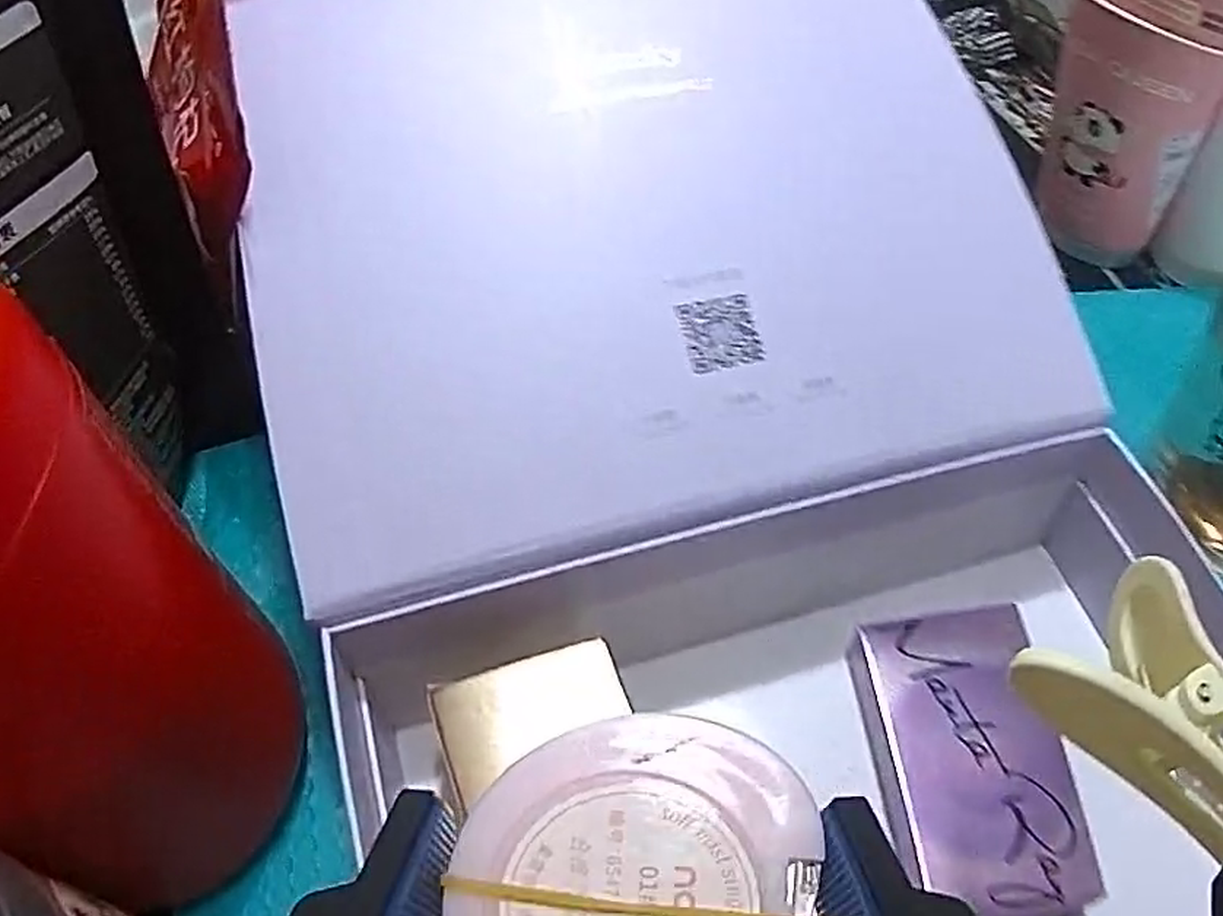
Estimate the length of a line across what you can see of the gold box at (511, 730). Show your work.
Physical span ~ 4.2 cm
Edges: (441, 753), (625, 695)
Apparent span = sqrt((625 - 441)**2 + (753 - 695)**2) = 193 px
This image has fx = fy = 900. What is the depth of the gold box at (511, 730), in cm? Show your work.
Depth = focal length * physical span / apparent span = 900 * 4.2 / 193 = 19.6 cm
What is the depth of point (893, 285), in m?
0.220
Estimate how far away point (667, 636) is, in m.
0.240
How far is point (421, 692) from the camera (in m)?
0.224
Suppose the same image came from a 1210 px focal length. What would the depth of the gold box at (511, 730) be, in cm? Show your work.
Depth = focal length * physical span / apparent span = 1210 * 4.2 / 193 = 26.3 cm
